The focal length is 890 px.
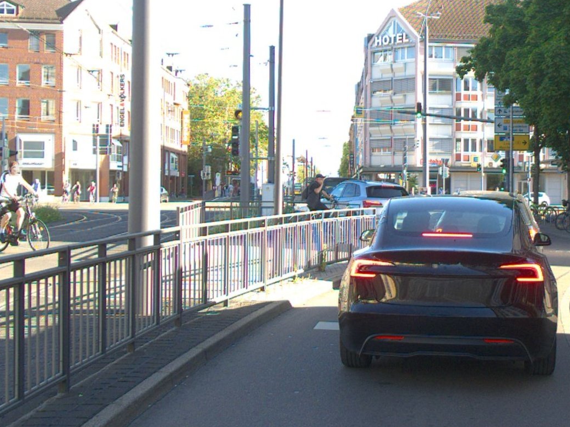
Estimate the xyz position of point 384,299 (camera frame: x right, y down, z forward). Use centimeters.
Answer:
(77, 64, 690)

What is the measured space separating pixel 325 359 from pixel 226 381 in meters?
1.04

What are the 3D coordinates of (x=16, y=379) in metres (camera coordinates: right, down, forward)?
(-1.56, 0.93, 5.46)

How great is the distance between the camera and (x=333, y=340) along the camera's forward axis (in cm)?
903

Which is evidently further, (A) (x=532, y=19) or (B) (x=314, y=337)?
(A) (x=532, y=19)

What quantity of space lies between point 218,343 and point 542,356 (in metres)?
2.94

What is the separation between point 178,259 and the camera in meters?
8.94

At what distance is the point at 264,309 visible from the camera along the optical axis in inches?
405

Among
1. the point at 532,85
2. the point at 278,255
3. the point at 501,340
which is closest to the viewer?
the point at 501,340

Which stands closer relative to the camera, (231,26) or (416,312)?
(416,312)

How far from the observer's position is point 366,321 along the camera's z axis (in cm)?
702

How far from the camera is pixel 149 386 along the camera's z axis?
650cm

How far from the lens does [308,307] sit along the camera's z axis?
11.2 meters

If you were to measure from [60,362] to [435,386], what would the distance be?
2.93 meters

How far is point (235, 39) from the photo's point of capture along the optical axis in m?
28.6

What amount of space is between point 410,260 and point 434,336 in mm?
586

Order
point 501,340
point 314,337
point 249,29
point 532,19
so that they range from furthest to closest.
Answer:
point 532,19 > point 249,29 > point 314,337 > point 501,340

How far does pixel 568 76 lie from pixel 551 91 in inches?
27.6

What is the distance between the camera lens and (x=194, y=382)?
7.16m

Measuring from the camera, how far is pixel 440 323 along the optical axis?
6787 mm

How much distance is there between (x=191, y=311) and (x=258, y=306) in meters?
1.29

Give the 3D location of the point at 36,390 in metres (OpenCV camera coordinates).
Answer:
(-1.51, 1.03, 5.71)

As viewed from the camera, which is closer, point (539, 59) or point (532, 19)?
point (539, 59)
